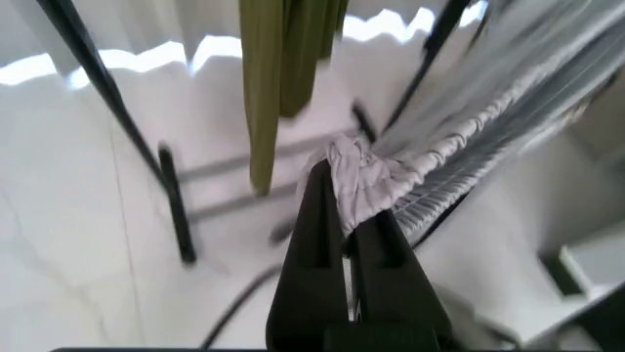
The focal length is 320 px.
Question: Is it the case that the spot at pixel [149, 257] is closer to the camera than the spot at pixel [582, 123]?
Answer: Yes.

Question: Is it the case that the spot at pixel [399, 88] is closer to the camera than the spot at pixel [42, 165]?
Answer: No.

Question: Is it the case that the spot at pixel [514, 231] is closer to the camera than the spot at pixel [576, 157]?
Answer: Yes.

Question: Is the spot at pixel [381, 35] at less than 300 cm from the camera?
Answer: Yes.

Question: In three-dimensional space, how far apart are the spot at pixel [381, 35] and the spot at pixel [149, 257] (centimetres)? Roughly is fine. Leave out the unit.
Answer: 134

Question: Now find how far the spot at pixel [399, 88] is from the spot at pixel [582, 123]. [centimetres] Roughly is fine. Leave out the unit.
Answer: 79

